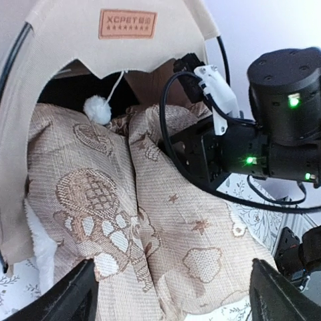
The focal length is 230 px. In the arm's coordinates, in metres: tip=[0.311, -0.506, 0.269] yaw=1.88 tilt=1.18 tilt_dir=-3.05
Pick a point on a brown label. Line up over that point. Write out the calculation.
Brown label: at (126, 24)
Where the gripper would land: (110, 291)
Offset right in the picture ≈ -0.056 m, after correcting for the viewing angle (in raw pixels, the point is right of the landing spot)
Offset up in the picture ≈ 0.211 m
Picture right, in the arm's axes = (cos(yaw), sin(yaw)) = (cos(1.88), sin(1.88)) = (-0.304, 0.953)
Picture up, in the arm's axes = (-sin(yaw), cos(yaw)) = (-0.953, -0.304)
Move = offset right * picture right + offset up * picture up = -0.056 * (-0.304, 0.953) + 0.211 * (-0.953, -0.304) = (-0.184, -0.118) m
New position = tip + move = (0.311, -0.506) + (-0.184, -0.118) = (0.127, -0.624) m
Distance to move = sqrt((-0.184)^2 + (-0.118)^2) = 0.219 m
Lined up before the move (within 0.02 m)? 0.219 >= 0.02, so no
